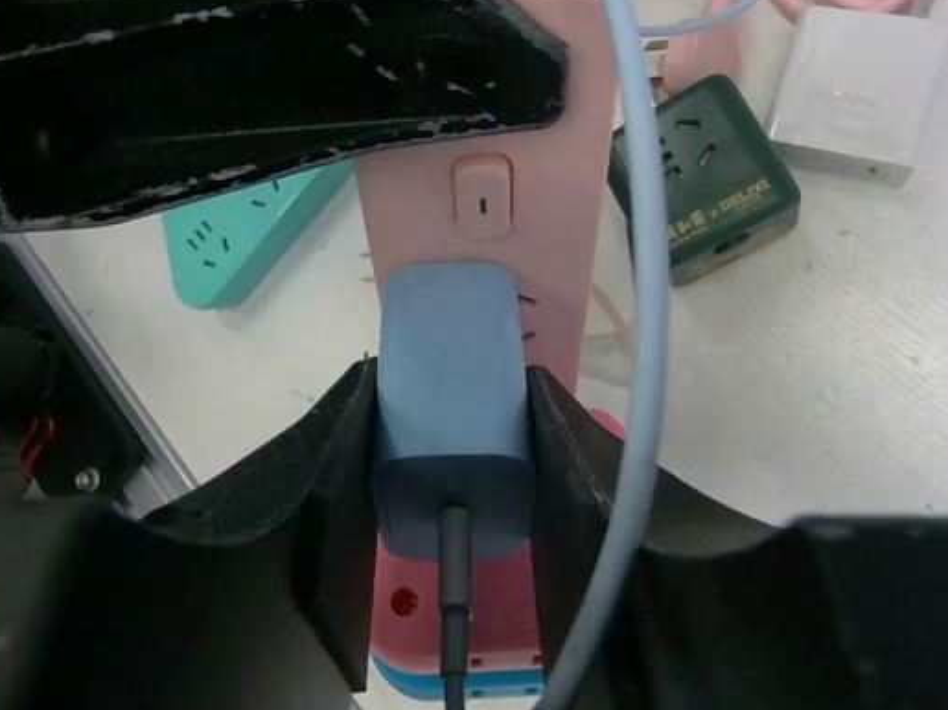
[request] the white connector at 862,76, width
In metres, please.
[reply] 0.051 metres
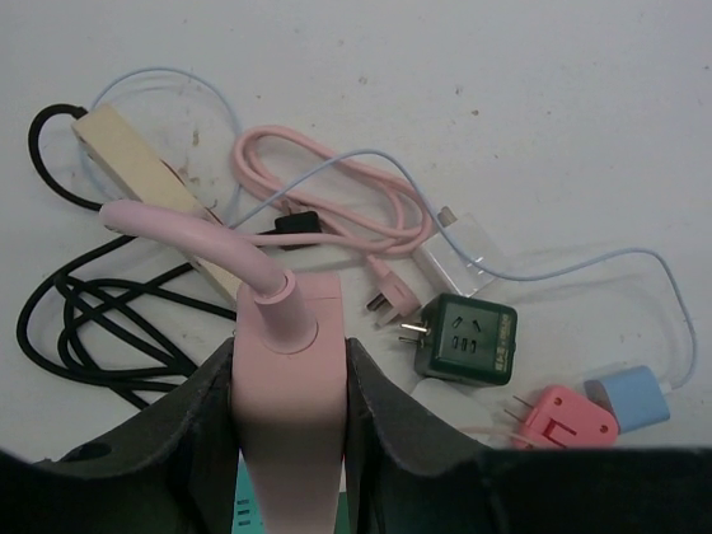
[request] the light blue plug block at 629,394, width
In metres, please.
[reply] 0.045 metres
